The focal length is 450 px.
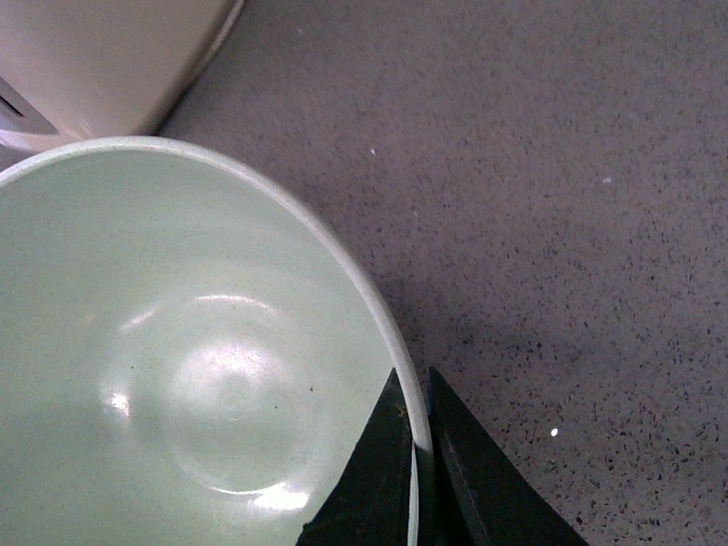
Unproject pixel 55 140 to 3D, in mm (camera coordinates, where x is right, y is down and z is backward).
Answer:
(-220, -98, -319)

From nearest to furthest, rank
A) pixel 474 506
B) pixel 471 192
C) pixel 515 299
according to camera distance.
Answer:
pixel 474 506 → pixel 515 299 → pixel 471 192

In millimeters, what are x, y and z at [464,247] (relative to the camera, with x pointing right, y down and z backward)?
(58, -18, -264)

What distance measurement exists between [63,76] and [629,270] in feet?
1.156

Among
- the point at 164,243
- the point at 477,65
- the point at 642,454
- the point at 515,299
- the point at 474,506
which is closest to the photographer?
the point at 474,506

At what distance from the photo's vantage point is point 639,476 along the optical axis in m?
0.198

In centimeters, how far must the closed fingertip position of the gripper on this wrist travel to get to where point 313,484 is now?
5.9

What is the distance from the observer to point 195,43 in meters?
0.370

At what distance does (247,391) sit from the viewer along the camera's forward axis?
0.467 feet

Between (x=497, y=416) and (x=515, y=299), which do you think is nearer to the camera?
(x=497, y=416)

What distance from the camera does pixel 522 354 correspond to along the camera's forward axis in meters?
0.230

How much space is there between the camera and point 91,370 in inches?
5.85

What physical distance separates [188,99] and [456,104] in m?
0.220

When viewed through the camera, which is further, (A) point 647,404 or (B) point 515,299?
(B) point 515,299

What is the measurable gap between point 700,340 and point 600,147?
12.8 cm

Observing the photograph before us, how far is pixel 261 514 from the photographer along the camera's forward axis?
0.140 meters

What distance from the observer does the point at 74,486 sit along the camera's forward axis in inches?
5.67

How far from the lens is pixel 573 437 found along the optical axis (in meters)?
0.209

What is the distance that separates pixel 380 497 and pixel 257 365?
0.280 feet

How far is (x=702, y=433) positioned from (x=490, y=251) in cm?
13.0

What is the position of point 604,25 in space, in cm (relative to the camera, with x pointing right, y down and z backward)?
(17.2, -18.2, -32.2)

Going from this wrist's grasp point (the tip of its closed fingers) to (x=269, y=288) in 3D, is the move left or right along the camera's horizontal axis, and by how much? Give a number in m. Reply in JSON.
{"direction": "left", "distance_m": 0.036}

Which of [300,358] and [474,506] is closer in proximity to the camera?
[474,506]

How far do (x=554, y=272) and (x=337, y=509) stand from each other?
21.6 centimetres

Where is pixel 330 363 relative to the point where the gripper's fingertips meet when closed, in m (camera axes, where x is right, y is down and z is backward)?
(-0.018, 0.002, -0.032)

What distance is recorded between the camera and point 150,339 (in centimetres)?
14.9

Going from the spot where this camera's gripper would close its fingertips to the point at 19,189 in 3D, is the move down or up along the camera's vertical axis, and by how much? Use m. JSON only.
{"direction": "up", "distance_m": 0.043}
